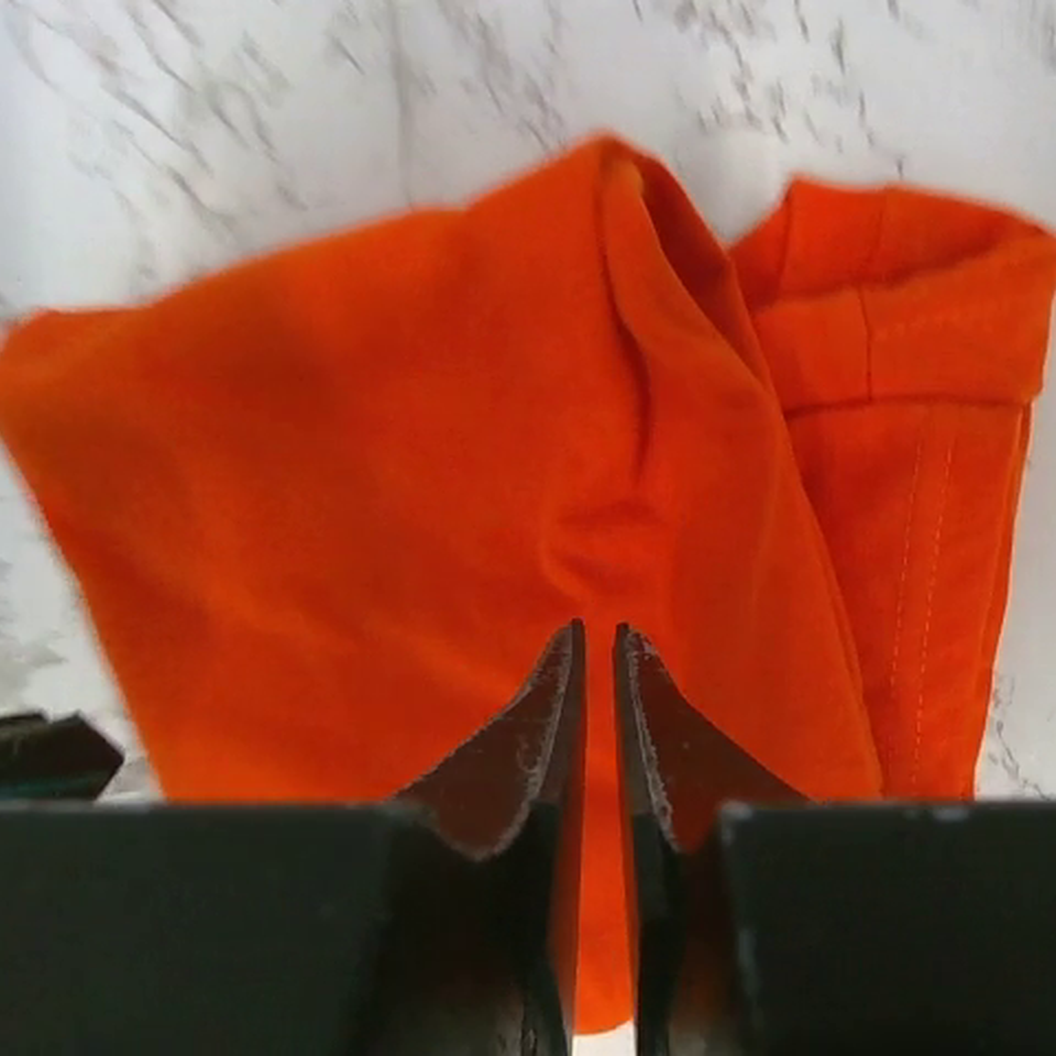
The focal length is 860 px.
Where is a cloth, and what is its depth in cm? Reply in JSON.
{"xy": [335, 474], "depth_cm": 20.2}
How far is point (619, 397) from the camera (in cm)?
19.2
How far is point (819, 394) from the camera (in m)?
0.199
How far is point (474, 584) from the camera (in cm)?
20.2
